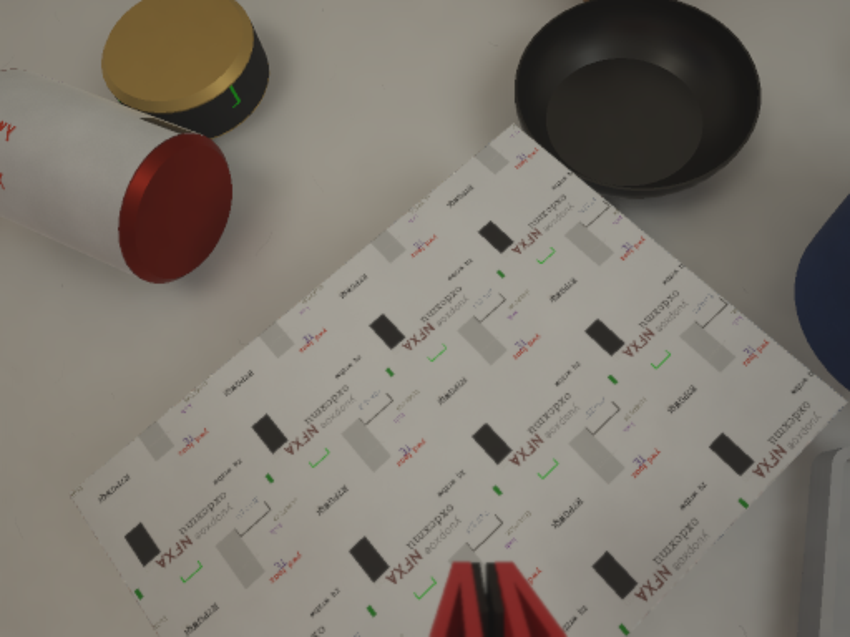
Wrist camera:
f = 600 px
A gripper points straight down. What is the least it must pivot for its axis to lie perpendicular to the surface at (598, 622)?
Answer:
0 deg
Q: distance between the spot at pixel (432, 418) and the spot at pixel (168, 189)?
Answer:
157 millimetres
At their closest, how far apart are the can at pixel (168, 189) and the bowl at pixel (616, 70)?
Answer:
146 millimetres
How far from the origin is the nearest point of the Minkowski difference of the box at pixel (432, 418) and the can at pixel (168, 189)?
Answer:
73 millimetres
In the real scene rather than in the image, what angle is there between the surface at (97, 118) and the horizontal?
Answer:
25 deg
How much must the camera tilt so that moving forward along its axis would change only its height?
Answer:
20 deg
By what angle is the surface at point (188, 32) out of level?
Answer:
0 deg
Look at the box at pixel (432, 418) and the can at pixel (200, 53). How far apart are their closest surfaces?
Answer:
138 millimetres
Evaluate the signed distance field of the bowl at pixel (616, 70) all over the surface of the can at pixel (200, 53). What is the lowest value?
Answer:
142 millimetres
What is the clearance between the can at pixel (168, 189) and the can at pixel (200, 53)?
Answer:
8 millimetres
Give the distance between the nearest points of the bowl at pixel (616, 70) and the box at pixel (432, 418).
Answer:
17 millimetres
